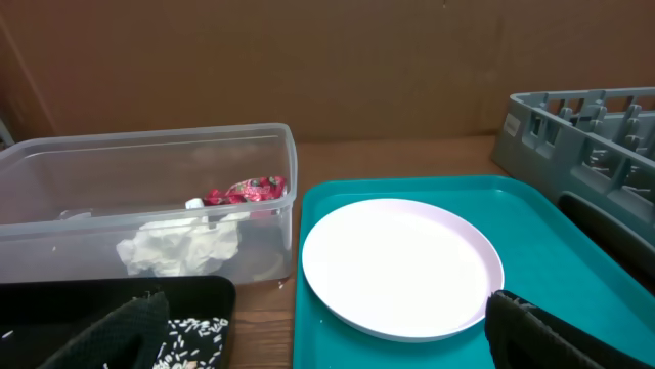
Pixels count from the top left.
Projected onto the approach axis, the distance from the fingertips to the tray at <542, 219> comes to 26.8cm.
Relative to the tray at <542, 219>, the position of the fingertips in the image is lower.
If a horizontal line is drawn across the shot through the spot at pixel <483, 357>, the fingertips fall above it.
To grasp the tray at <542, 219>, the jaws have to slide right.
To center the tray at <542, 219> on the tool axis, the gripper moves 25.8cm to the right and 13.9cm down.
